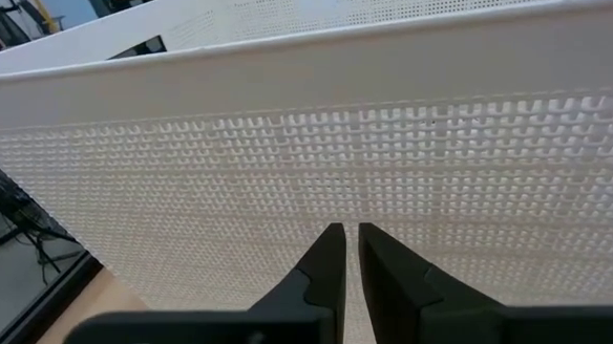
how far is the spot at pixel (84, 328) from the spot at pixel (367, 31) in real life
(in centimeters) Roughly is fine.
7 cm

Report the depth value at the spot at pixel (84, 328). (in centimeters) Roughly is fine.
4 cm

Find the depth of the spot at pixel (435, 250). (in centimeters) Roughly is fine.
13 cm

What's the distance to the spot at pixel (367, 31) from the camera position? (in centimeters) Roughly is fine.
8 cm

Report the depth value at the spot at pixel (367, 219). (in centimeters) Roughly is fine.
13 cm

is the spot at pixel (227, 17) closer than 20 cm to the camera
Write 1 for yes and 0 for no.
0

